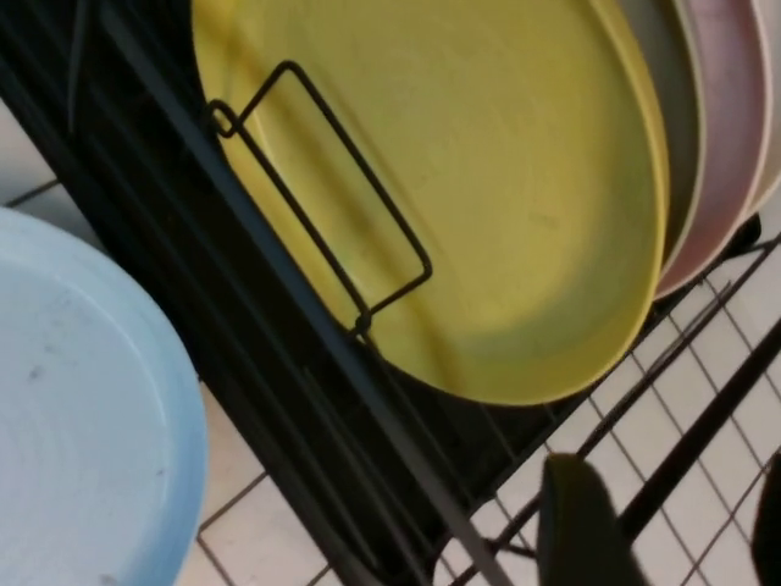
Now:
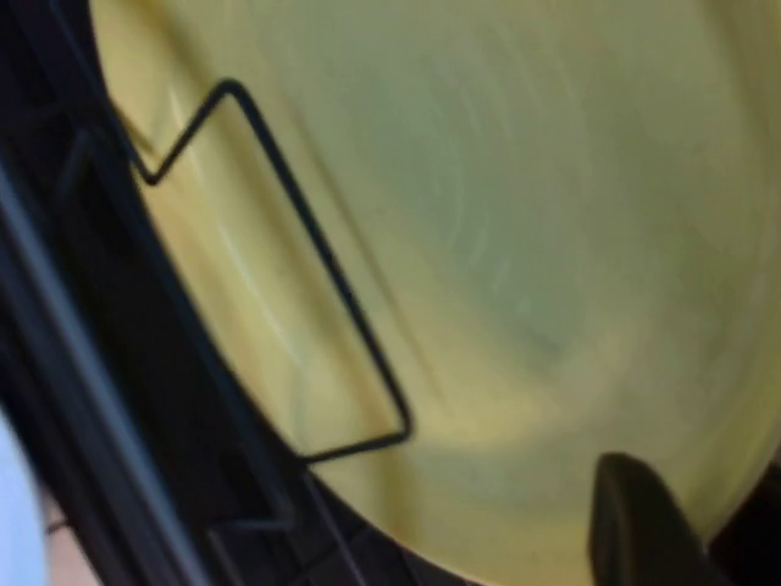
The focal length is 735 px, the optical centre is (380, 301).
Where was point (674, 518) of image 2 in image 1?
on the gripper
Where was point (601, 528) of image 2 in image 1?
on the gripper
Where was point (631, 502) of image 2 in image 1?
on the gripper
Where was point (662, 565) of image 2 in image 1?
on the gripper
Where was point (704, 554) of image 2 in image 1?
on the gripper
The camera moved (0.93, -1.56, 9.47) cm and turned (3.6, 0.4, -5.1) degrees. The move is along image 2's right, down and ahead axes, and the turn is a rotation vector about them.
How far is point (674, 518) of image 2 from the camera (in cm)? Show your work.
Same point in image 1: it moves with the camera, so can't triangulate
Depth by eye ≈ 9.2 cm
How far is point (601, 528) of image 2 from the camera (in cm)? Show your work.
Same point in image 1: it moves with the camera, so can't triangulate
Depth by eye ≈ 10.4 cm
